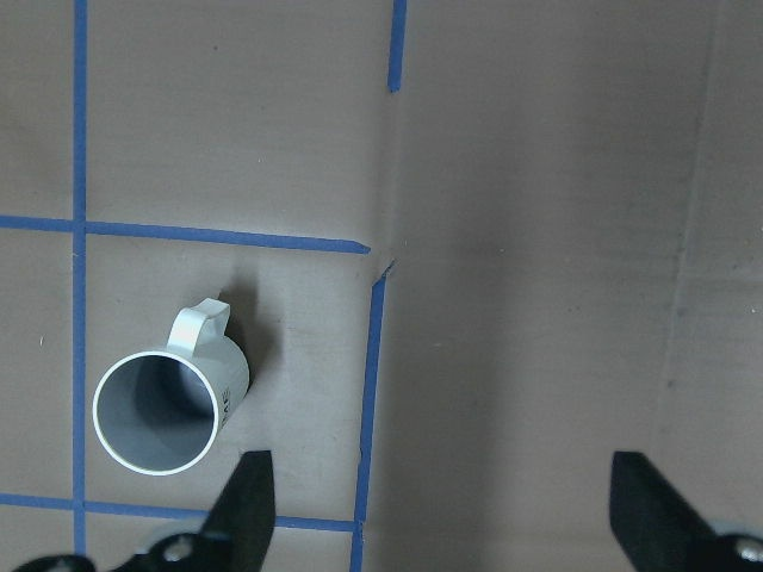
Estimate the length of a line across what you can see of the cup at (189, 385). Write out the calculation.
Physical size ≈ 11.7 cm
Endpoints: (107, 451), (237, 347)
Size in pixels = √((237 - 107)² + (451 - 347)²) = 166 px
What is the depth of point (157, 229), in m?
0.435
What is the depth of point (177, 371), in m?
0.450
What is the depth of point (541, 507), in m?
0.465
